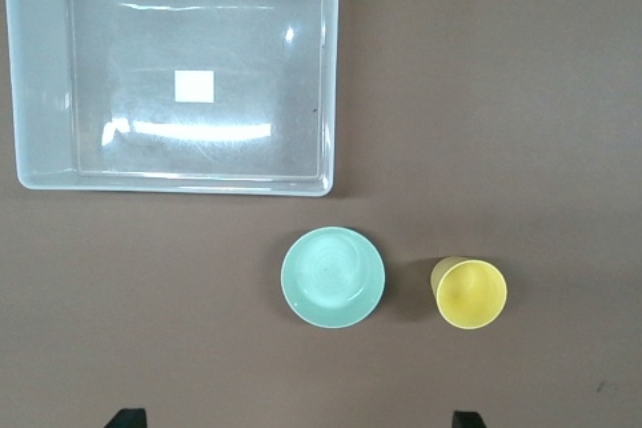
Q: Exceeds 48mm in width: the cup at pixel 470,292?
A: Yes.
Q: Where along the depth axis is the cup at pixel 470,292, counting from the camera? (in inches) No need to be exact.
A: 24
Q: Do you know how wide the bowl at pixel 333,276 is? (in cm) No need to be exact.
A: 12
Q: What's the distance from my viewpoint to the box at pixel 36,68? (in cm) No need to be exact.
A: 53
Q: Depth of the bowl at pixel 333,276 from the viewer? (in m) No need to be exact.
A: 0.64
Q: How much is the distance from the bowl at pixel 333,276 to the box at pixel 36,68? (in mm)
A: 397
